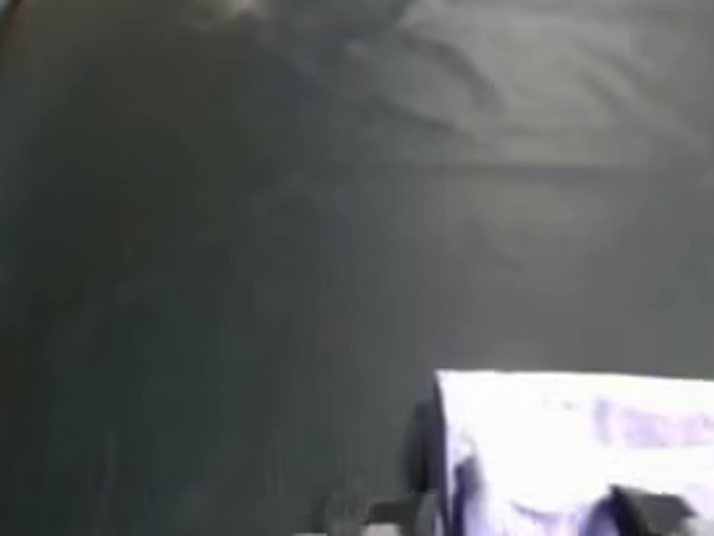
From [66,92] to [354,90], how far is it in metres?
0.131

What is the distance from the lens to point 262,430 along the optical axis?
0.889 feet

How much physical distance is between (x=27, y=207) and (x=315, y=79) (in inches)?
5.90

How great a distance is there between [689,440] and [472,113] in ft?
0.714

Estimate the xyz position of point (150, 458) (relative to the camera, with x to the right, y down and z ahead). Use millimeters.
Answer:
(-60, 57, 264)

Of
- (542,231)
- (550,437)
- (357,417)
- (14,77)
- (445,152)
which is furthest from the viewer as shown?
(14,77)

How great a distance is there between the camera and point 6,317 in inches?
12.21

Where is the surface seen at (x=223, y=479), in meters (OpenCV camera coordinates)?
(-0.038, 0.062, 0.258)

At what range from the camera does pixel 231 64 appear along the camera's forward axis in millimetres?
446

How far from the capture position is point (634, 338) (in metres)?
0.300

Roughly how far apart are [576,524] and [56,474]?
150mm

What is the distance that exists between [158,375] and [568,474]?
0.443 feet

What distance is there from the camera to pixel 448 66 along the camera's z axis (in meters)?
0.449

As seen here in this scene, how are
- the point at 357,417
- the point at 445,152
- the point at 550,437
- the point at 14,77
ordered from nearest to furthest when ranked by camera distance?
1. the point at 550,437
2. the point at 357,417
3. the point at 445,152
4. the point at 14,77

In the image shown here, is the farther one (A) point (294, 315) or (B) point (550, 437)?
(A) point (294, 315)

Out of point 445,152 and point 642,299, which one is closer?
point 642,299

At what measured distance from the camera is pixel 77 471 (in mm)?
261

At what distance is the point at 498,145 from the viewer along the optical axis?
1.293 feet

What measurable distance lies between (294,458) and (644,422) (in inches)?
4.17

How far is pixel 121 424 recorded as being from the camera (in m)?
0.274

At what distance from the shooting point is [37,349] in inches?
11.77

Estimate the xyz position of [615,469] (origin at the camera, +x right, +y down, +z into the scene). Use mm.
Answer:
(78, 61, 248)
